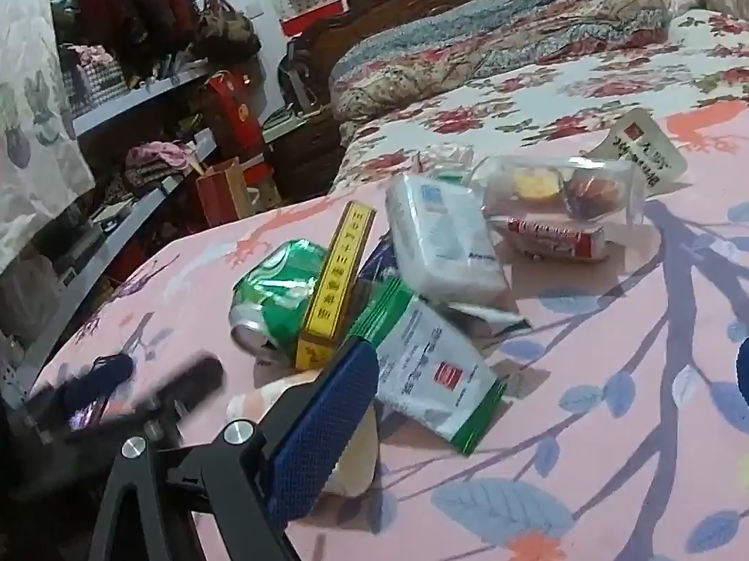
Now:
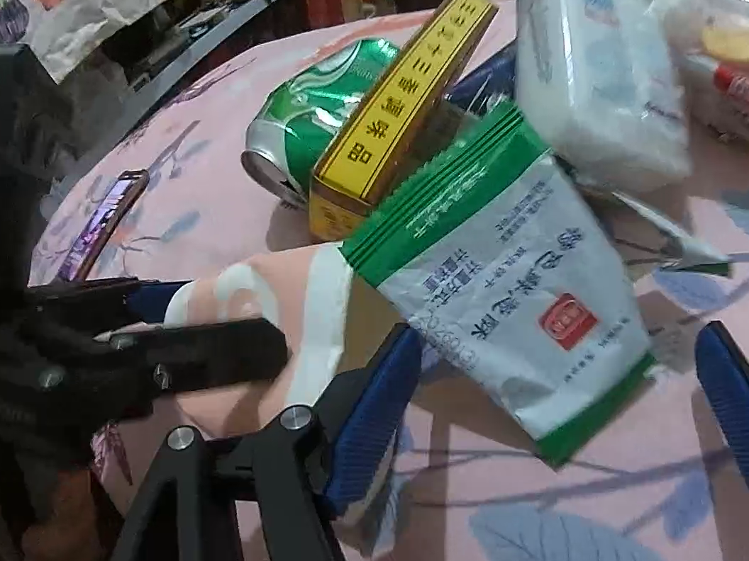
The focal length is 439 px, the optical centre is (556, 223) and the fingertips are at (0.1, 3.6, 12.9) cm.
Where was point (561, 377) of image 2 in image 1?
[453, 405]
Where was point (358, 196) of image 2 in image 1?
[329, 336]
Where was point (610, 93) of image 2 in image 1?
[446, 255]
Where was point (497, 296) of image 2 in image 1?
[409, 371]
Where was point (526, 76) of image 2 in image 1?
[400, 255]
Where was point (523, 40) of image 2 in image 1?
[394, 232]
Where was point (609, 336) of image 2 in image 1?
[470, 377]
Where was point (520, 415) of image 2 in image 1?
[438, 430]
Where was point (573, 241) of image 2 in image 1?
[438, 334]
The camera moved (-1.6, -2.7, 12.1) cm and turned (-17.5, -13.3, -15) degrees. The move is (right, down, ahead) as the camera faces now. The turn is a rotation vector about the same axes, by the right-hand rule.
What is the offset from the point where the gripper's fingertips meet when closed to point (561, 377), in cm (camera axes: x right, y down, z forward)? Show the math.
In image 1: (453, 405)
Lens distortion: too large to triangulate
Estimated depth ~ 11.6 cm
Right of the camera ~ 0.1 cm
Down from the camera ~ 4.3 cm
Offset = (right, down, depth) - fingertips = (0.1, 4.3, 11.6) - (0.1, 3.6, 12.9) = (0.0, 0.7, -1.3) cm
Between the fingers? yes
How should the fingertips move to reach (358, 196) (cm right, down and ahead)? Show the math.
In image 1: (329, 336)
Lens distortion: too large to triangulate
Estimated depth ~ 12.2 cm
Right of the camera ~ -6.0 cm
Down from the camera ~ -0.8 cm
Offset = (right, down, depth) - fingertips = (-6.0, -0.8, 12.2) - (0.1, 3.6, 12.9) = (-6.1, -4.4, -0.7) cm
Between the fingers? no
